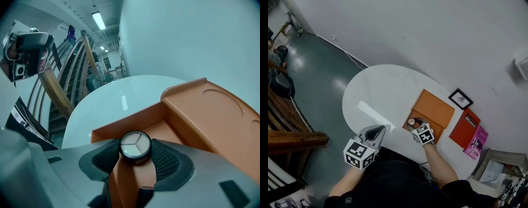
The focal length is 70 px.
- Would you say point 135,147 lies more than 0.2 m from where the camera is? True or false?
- False
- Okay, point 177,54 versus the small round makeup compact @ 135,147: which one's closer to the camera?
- The small round makeup compact @ 135,147
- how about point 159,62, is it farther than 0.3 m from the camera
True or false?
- True
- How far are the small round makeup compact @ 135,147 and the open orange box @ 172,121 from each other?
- 0.076 m
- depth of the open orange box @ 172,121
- 0.110 m
